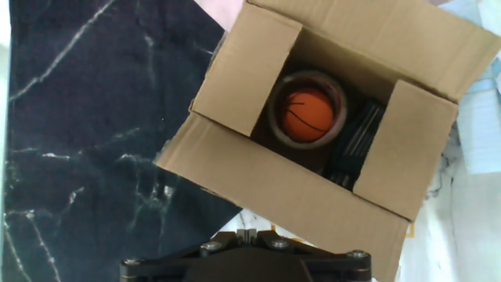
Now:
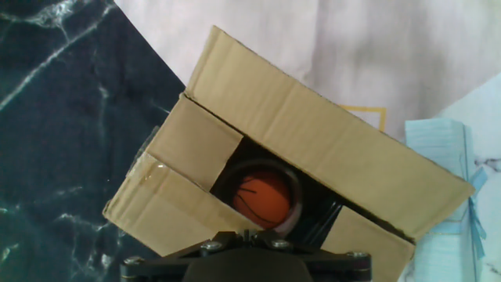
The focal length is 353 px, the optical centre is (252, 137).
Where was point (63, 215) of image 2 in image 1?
[124, 156]
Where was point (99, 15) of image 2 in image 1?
out of view
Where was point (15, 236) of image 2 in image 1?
[80, 180]
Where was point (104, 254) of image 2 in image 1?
[166, 186]
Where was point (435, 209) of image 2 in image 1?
[474, 66]
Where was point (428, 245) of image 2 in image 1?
[468, 104]
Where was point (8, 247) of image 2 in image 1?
[74, 192]
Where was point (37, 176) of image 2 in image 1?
[96, 123]
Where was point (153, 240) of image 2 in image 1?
[236, 124]
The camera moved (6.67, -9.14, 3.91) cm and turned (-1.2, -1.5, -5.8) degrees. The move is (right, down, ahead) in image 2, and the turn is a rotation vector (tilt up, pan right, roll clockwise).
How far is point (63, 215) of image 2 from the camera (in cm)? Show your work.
In image 1: (124, 156)
Lens distortion: small
Without the rotation = (124, 156) rotated by (1.2, 1.5, 5.8) degrees = (134, 136)
Shift in y = 136 - 215 = -79 px
Pixels from centre = 136 - 137 = -1 px
Depth = (focal length * move down - pixels from centre * move ahead) / shift = (353 * (-9.14) - (-1) * 3.91) / (-79) = (-3226.42 - (-3.91)) / (-79) = -3222.51 / (-79) = 40.8 cm
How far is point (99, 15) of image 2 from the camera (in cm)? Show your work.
In image 1: out of view, so can't triangulate
Estimated depth ≈ 41.5 cm
